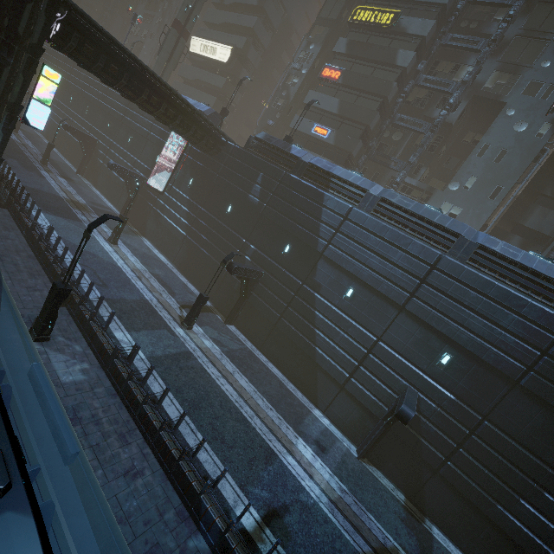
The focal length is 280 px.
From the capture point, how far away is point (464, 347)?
14.2m

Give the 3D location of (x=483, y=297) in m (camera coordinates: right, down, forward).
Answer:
(10.53, 1.04, 14.12)

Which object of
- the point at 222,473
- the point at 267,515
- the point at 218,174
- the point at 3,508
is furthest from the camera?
the point at 218,174

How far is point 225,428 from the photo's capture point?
1210cm

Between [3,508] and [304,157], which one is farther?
[304,157]

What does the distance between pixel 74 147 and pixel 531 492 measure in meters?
53.7

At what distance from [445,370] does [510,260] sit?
6.51 metres

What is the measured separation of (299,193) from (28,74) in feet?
52.1

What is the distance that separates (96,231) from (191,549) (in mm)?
22566

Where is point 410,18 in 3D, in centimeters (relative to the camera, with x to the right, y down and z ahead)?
(1299, -2510, 2691)

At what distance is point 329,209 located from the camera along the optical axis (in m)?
18.7

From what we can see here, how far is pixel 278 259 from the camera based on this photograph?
20328mm

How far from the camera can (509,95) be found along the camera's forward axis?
2492 centimetres

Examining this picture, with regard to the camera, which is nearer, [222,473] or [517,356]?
[222,473]

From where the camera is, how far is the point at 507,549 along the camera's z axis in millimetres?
12820

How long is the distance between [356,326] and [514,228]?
20.3 m

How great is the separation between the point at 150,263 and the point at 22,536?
73.1ft

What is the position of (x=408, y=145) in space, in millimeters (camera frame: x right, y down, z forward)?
(14137, -14137, 29859)

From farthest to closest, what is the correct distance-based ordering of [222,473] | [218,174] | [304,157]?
[218,174]
[304,157]
[222,473]

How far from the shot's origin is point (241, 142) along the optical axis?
4956 centimetres

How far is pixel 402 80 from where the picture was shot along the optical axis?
28453 millimetres

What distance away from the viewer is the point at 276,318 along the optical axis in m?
19.6
